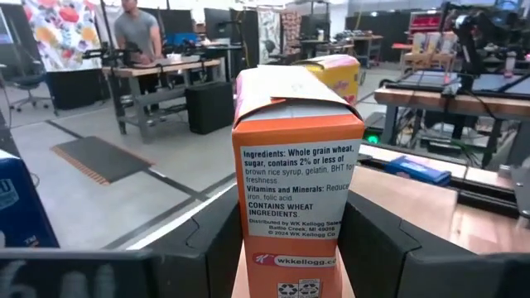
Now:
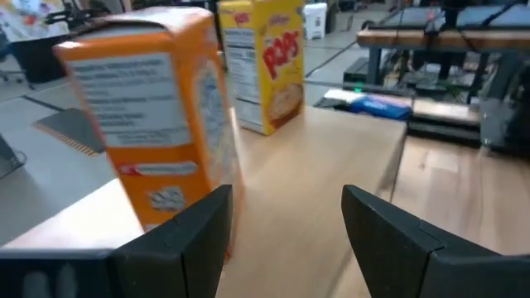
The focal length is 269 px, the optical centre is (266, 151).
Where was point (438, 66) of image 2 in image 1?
[451, 126]
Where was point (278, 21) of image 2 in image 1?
[339, 86]
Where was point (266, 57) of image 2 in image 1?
hidden
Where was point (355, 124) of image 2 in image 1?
[404, 188]
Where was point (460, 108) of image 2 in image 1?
[489, 172]
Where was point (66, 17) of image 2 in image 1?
[101, 54]
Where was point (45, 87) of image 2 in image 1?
[69, 114]
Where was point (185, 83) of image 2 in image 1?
moved
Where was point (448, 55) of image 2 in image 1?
[461, 117]
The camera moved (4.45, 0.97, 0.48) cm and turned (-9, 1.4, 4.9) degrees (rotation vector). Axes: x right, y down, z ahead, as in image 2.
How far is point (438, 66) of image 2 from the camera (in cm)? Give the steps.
In image 1: (451, 126)
Lens distortion: small
With the camera's turn undone = (451, 126) rotated by (9, -1.4, -4.9) degrees = (443, 67)
Shift in x = 443 - 438 = 5 px, too small to triangulate
Depth by eye: about 256.0 cm
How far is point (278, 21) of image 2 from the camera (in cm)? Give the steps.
In image 1: (339, 86)
Lens distortion: small
With the camera's turn undone = (339, 86) rotated by (9, -1.4, -4.9) degrees = (328, 34)
Shift in x = 328 - 278 = 50 px
Pixels from centre = 328 - 266 = 62 px
Depth = (focal length * move right - pixels from centre * move ahead) / shift = (269 * 4.45 - 62 * 0.48) / 50 = (1197.05 - 29.76) / 50 = 1167.29 / 50 = 23.3 cm
